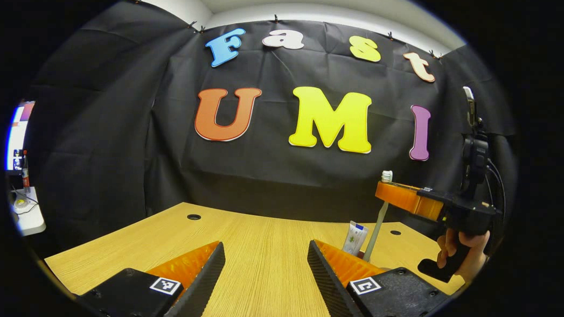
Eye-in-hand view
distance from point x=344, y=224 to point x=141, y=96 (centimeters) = 107
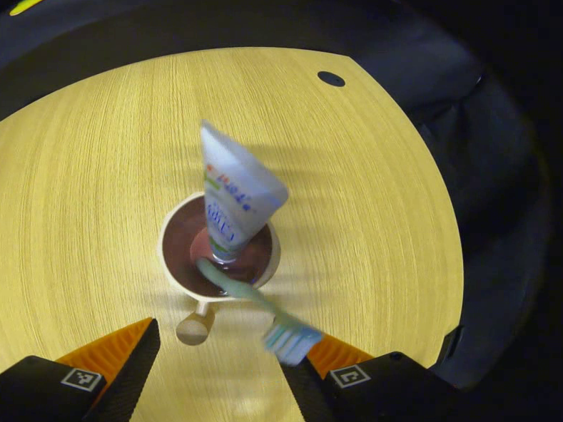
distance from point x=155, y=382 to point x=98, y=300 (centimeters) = 15
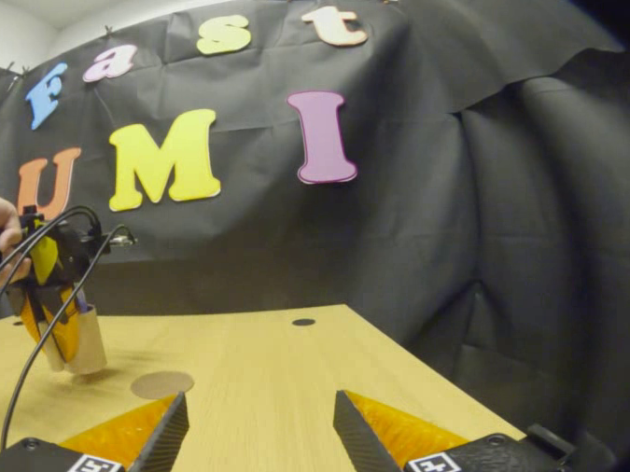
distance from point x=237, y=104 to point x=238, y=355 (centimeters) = 78
